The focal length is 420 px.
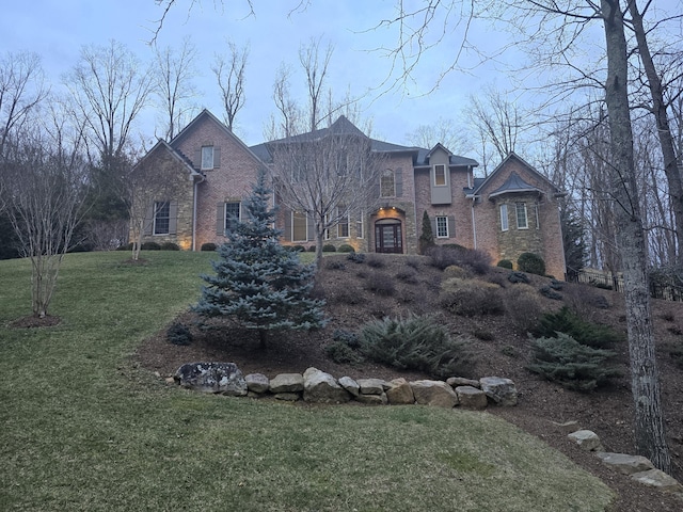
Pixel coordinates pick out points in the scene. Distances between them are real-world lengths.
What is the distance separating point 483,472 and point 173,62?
33.1 m

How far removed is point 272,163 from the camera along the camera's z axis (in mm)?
13570

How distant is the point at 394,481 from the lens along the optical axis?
350cm

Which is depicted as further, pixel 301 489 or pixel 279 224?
pixel 279 224

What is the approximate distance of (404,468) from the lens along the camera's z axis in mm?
3730

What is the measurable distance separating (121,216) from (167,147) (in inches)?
168

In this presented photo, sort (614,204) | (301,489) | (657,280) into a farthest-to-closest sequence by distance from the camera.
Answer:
(657,280) → (614,204) → (301,489)

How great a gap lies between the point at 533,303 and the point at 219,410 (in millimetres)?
8001

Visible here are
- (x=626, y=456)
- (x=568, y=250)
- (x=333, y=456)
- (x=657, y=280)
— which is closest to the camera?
(x=333, y=456)

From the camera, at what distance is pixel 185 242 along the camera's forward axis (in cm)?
2019

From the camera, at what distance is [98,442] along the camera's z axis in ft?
11.8

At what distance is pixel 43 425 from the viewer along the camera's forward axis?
389 centimetres

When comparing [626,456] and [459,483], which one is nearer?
[459,483]

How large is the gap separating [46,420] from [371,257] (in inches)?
464

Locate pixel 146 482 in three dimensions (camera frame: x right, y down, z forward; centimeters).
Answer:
(-143, 166, 308)

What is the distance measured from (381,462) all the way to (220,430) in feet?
5.16

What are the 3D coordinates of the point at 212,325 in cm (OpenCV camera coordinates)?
(-214, 116, 700)

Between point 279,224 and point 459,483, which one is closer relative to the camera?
point 459,483

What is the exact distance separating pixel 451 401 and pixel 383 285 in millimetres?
5571

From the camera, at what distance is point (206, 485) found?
3.14 m

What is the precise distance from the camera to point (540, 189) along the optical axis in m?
21.1

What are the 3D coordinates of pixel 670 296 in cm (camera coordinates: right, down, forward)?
(1206, 147, 1540)

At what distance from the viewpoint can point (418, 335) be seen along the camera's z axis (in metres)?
7.17
